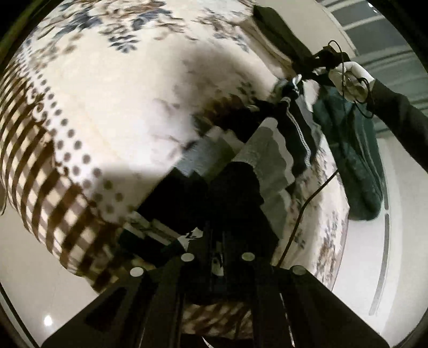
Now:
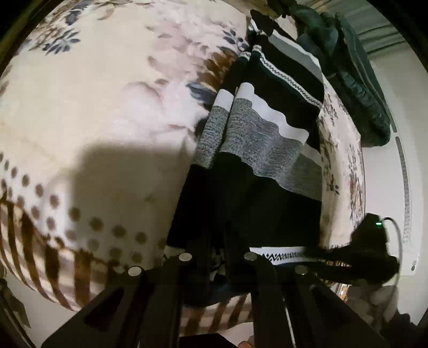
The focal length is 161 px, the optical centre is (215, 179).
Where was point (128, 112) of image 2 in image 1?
[147, 117]
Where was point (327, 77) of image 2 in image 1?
[330, 145]
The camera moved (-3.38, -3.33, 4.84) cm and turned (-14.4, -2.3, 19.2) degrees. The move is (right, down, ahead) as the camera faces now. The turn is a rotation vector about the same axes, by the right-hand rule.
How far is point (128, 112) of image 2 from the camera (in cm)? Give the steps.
In image 1: (147, 117)
Lens distortion: too large to triangulate
Depth ≈ 11.6 cm
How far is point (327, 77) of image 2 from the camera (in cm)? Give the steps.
In image 1: (330, 145)
Lens distortion: too large to triangulate
Depth ≈ 45.9 cm
